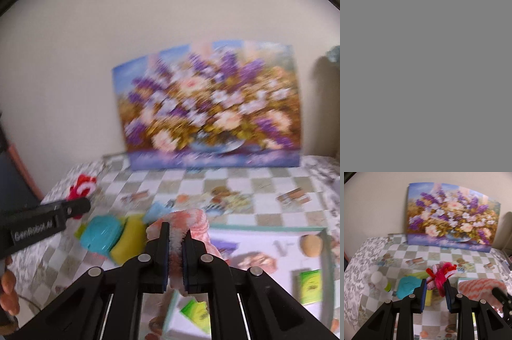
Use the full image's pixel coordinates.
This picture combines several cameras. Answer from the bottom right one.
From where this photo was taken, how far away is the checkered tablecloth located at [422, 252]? 45.2 cm
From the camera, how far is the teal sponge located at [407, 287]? 22.5 cm
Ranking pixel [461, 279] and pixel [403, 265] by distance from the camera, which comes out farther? Pixel [403, 265]
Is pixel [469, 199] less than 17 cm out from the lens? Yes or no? No
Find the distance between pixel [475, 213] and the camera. 35.2 cm
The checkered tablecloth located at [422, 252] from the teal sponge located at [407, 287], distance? 25.7 cm
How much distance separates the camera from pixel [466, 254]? 44.2 cm
